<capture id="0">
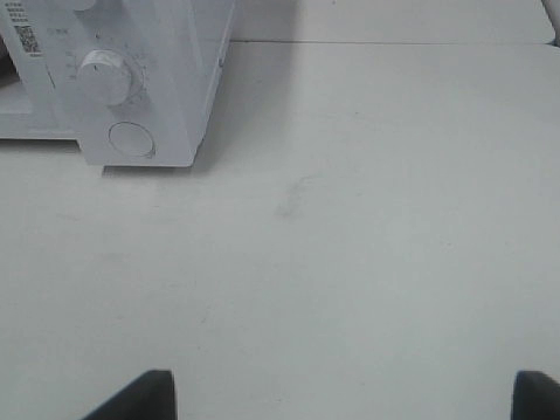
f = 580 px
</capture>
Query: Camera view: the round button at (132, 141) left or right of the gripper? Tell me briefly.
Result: For the round button at (132, 141), it's left.
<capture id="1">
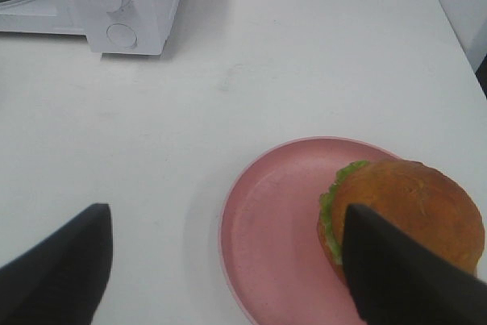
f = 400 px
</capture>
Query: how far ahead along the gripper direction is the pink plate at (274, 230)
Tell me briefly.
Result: The pink plate at (274, 230): 20.8 centimetres.
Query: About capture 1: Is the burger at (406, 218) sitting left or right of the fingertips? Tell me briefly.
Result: Right, I think.
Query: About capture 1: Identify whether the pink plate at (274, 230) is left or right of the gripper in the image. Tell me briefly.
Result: Confirmed: right.
